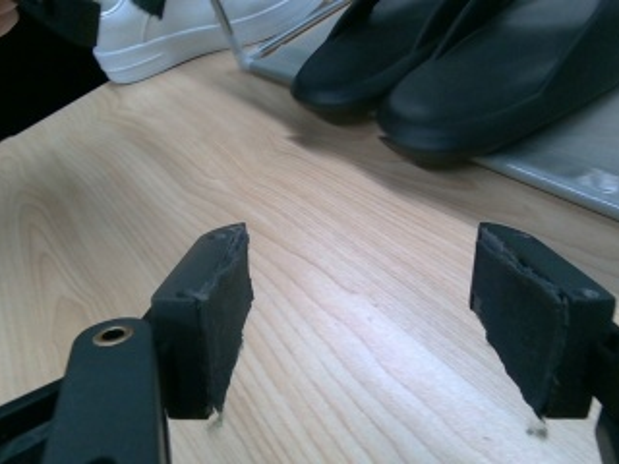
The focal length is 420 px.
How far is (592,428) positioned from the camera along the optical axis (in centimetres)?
14.3

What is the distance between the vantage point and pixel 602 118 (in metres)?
0.238

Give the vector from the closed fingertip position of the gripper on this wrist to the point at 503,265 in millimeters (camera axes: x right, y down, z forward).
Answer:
(26, 0, -29)

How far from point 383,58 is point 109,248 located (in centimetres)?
23.2

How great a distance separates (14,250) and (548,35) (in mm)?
408

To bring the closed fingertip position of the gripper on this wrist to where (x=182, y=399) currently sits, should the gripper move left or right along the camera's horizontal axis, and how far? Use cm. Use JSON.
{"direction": "left", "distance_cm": 3.5}

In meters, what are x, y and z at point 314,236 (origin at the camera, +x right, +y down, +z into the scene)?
(0.003, 0.003, 0.248)

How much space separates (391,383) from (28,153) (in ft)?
1.470

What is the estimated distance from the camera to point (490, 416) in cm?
15.7

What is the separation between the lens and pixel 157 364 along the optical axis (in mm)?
64

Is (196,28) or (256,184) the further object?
(196,28)

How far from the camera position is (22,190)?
39.6 cm

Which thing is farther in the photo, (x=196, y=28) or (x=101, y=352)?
(x=196, y=28)

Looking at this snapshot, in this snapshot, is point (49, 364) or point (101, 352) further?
point (49, 364)

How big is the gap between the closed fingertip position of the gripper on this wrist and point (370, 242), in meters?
0.123

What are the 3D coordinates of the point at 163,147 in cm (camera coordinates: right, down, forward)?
(-12.6, -7.3, 37.1)

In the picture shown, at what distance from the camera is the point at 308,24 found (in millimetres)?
452

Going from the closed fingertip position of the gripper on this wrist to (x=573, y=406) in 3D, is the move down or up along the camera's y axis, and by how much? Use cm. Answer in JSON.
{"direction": "down", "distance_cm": 2.5}

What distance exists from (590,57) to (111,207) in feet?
1.107

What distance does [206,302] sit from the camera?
0.223ft

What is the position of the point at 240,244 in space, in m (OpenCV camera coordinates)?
(-0.014, 0.003, 0.088)

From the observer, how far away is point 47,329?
26.2 centimetres

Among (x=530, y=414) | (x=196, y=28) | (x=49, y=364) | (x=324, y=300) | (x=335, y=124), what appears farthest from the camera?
(x=196, y=28)

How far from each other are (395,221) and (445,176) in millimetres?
44

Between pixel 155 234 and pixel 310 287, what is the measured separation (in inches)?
5.09

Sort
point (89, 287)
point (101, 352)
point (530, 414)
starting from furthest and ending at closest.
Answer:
point (89, 287) → point (530, 414) → point (101, 352)

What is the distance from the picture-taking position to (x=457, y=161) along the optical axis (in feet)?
0.835
